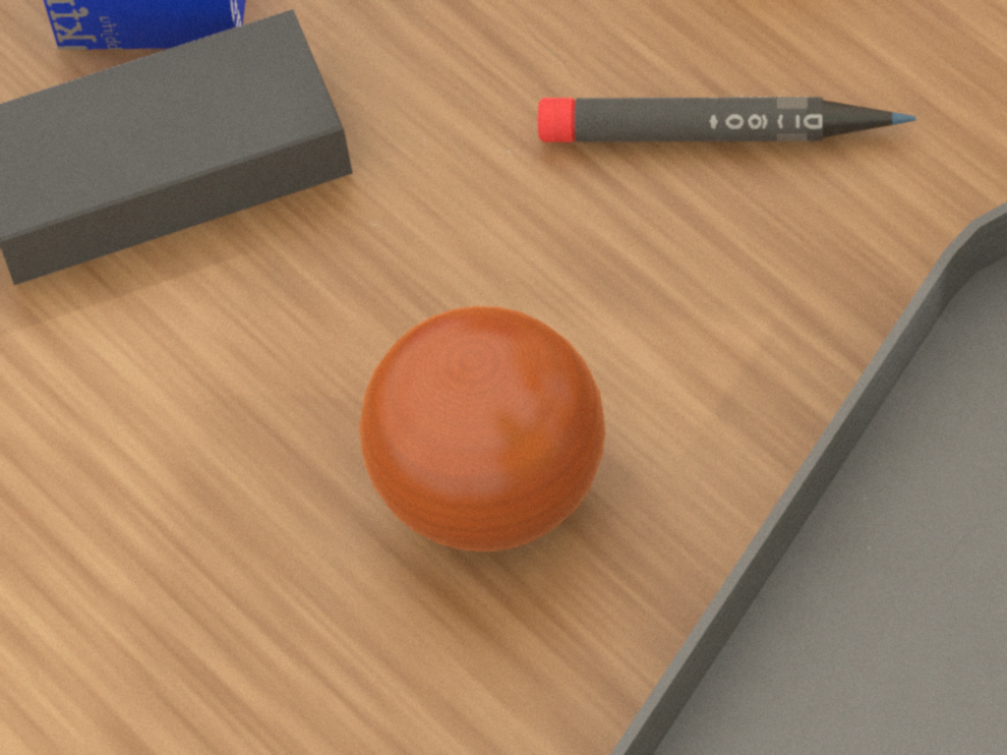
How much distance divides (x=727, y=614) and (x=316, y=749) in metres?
0.099

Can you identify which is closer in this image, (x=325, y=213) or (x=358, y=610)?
(x=358, y=610)

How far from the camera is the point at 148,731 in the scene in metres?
0.728

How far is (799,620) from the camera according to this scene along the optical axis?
72.7 cm

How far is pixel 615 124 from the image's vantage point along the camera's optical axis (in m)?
0.803

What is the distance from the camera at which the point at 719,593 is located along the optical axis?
71.1 centimetres

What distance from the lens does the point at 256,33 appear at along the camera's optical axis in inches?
32.10

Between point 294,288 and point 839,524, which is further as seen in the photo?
point 294,288

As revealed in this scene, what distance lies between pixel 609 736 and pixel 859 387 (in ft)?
0.331

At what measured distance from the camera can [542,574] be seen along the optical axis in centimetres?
74.3

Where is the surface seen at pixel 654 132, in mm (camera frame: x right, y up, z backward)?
(38, 62, -804)

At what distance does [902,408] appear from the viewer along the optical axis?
757 mm

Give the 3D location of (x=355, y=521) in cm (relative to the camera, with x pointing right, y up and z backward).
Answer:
(-3.5, -3.4, -75.5)

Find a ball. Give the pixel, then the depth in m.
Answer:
[482,429], 0.704 m

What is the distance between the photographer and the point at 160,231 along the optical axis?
0.804 metres

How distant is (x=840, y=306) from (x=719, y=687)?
0.365 ft

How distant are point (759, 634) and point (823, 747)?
0.105 feet

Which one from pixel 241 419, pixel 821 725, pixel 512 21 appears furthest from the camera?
pixel 512 21
